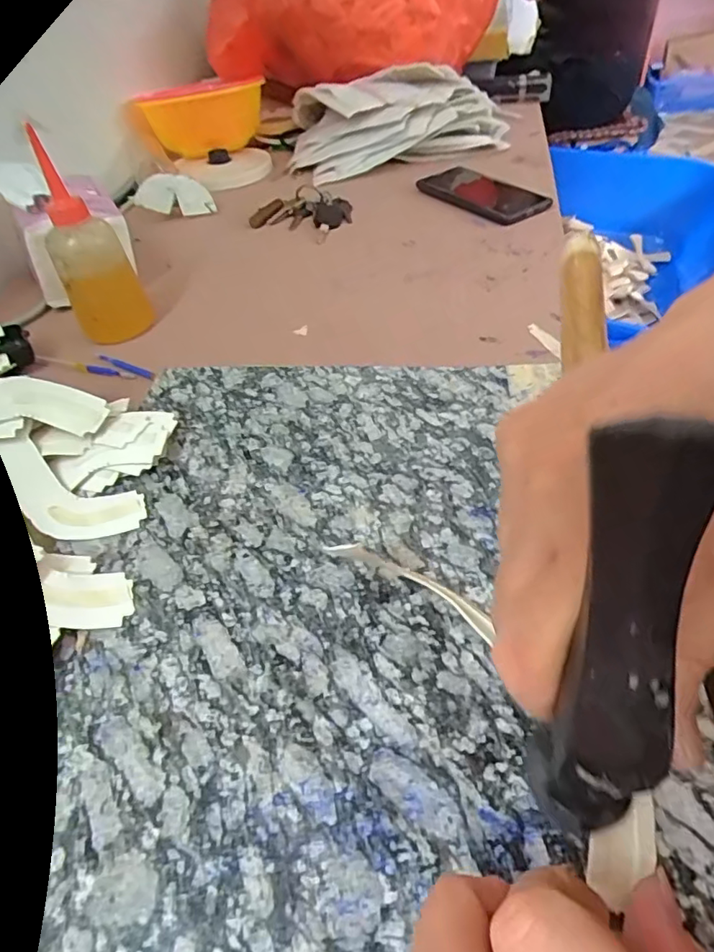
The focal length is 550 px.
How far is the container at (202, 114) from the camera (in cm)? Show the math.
Edge pixels: (130, 121), (261, 95)
Actual size ~ 20.3 cm
Apparent size = sqrt((261 - 130)**2 + (121 - 95)**2) = 134 px
Distance = focal length * actual size / apparent size = 550 * 20.3 / 134 = 83.3 cm
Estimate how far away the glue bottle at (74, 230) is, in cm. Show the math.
Edge pixels: (25, 123), (132, 339)
Actual size ~ 20.7 cm
Apparent size = sqrt((132 - 25)**2 + (339 - 123)**2) = 241 px
Distance = focal length * actual size / apparent size = 550 * 20.7 / 241 = 47.2 cm
